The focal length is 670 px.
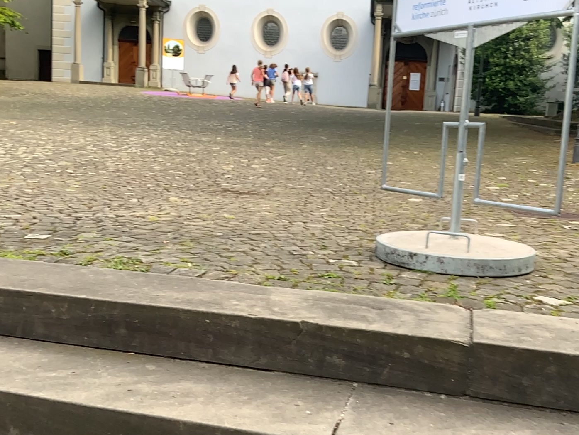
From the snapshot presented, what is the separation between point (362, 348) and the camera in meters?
1.71

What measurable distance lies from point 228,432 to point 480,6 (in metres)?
1.88

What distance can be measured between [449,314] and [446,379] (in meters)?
0.24

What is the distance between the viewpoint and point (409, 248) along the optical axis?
2.54 m

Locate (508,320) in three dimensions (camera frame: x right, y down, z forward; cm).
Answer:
(59, 28, 177)

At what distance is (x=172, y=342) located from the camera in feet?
6.03

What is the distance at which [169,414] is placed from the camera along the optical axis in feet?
4.98

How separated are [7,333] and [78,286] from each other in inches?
9.5

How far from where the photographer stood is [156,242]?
9.57ft

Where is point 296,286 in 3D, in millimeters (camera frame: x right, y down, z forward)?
(24, 229, 2216)

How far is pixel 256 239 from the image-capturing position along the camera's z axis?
311 cm

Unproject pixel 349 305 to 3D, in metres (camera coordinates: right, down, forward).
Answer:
(0.18, 0.26, 1.96)

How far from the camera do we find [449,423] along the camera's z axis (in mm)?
1518

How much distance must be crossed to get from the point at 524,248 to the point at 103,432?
1755 millimetres

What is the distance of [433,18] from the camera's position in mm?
2688

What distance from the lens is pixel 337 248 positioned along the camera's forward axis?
116 inches

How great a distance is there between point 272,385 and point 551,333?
2.38 ft

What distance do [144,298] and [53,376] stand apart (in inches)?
13.1
